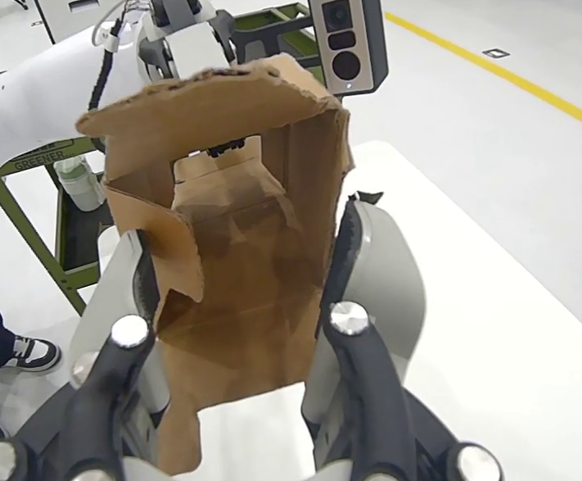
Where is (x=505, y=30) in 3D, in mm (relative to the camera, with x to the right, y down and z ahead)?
(1469, -1447, 2771)

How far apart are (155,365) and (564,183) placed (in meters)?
1.976

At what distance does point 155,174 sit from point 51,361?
1.329m

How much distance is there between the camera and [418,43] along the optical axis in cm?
271.5

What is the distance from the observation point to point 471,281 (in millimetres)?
586

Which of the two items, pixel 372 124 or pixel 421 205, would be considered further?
pixel 372 124

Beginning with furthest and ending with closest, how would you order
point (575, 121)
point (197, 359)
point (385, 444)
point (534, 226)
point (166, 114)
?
point (575, 121) > point (534, 226) > point (197, 359) > point (166, 114) > point (385, 444)

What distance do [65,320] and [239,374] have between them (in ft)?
4.700

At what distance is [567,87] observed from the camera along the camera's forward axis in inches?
87.05

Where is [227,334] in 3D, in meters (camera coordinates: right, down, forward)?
(-0.026, 0.036, 0.146)

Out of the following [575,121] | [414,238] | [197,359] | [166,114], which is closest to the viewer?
[166,114]

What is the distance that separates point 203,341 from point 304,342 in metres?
0.038

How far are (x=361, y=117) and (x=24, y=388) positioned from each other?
1.911 meters

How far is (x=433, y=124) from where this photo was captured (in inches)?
79.98

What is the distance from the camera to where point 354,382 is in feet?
0.249

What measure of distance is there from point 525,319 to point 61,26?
1693 millimetres

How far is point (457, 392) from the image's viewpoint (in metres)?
0.485

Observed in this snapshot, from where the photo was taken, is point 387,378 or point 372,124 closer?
point 387,378

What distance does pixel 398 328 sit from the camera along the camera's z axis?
0.091 metres

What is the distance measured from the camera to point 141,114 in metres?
0.101

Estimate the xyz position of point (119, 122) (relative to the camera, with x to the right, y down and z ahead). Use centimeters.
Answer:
(-4.8, -3.2, 10.2)

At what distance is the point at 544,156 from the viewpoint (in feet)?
5.928
